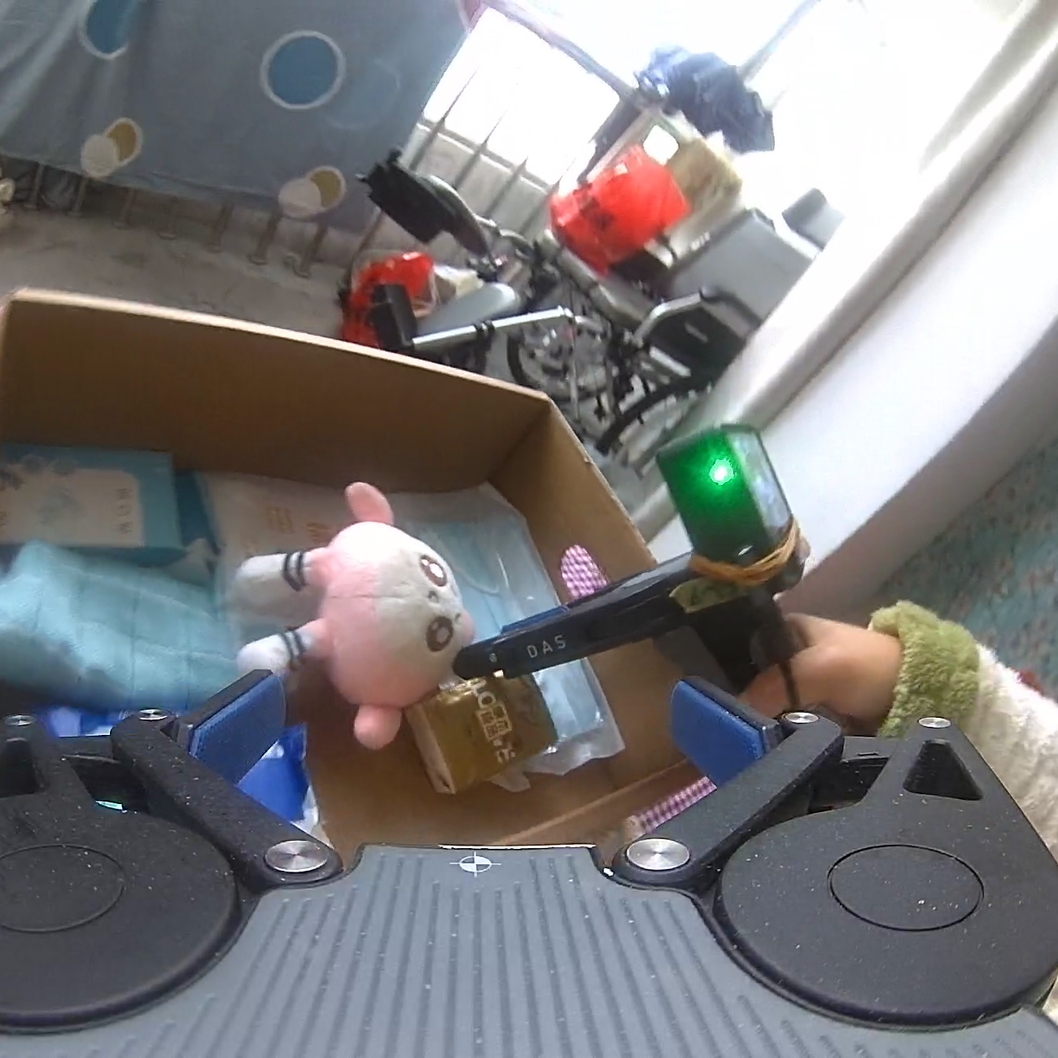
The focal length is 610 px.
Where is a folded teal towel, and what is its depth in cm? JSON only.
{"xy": [68, 618], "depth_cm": 21.1}
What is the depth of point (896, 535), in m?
0.986
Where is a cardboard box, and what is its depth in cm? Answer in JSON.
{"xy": [249, 406], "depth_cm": 32.6}
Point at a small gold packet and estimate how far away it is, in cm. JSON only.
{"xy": [484, 732], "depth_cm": 29.3}
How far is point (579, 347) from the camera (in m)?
1.212
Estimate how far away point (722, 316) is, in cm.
116.6
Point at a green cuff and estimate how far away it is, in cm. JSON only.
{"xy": [923, 675], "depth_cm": 22.9}
